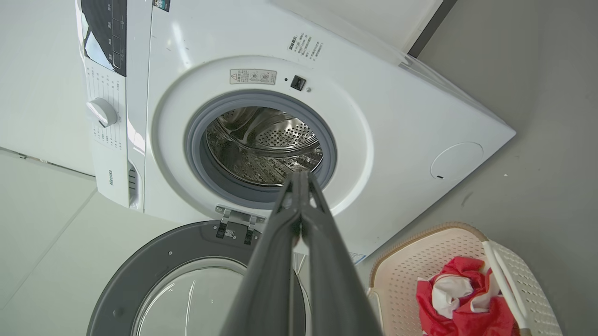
The distance between the camera and the spot at pixel (184,268) comes out to 532mm.
Looking through the camera, the spot at pixel (554,165) is about 409mm away.
Seen from the camera, the spot at pixel (70,202) lies at a depth of 1150mm.
Of the spot at pixel (254,45) and the spot at pixel (147,321), nearest the camera position is the spot at pixel (254,45).
